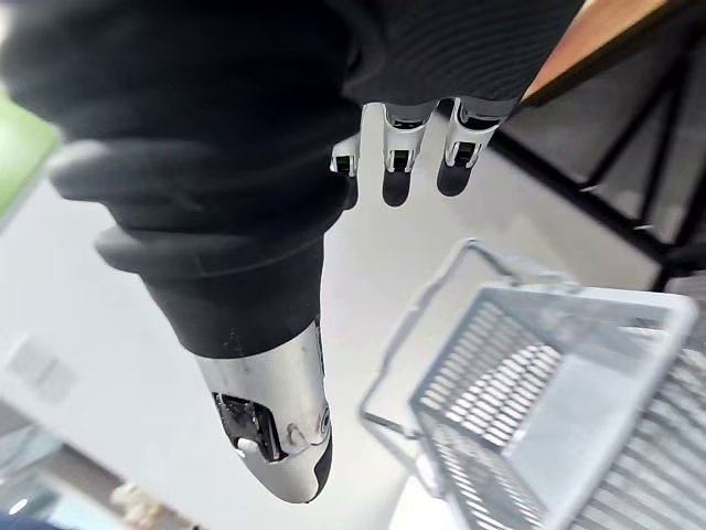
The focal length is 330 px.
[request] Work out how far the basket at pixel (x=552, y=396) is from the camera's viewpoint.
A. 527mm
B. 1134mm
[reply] A
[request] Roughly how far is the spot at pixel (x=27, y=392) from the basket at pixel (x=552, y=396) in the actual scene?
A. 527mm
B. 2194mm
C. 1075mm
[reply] C
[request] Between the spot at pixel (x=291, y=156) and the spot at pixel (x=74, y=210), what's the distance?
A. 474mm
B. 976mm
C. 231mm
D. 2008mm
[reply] B
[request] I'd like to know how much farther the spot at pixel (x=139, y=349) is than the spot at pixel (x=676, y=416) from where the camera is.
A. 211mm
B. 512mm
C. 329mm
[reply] B
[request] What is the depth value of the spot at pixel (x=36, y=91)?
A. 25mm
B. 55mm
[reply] B
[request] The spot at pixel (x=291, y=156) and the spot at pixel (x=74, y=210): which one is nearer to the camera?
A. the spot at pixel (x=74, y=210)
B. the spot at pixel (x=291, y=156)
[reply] B
